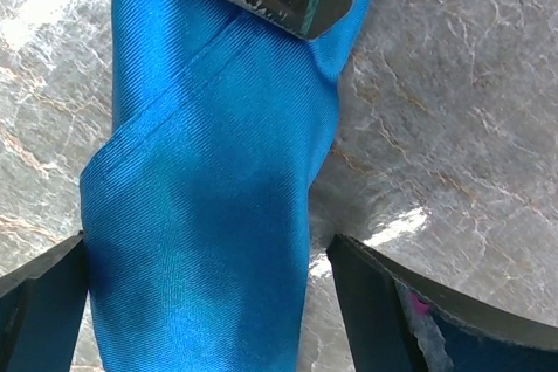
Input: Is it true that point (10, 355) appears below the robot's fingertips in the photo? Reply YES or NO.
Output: YES
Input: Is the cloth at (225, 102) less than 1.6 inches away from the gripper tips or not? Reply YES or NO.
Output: NO
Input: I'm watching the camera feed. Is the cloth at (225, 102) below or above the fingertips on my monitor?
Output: above
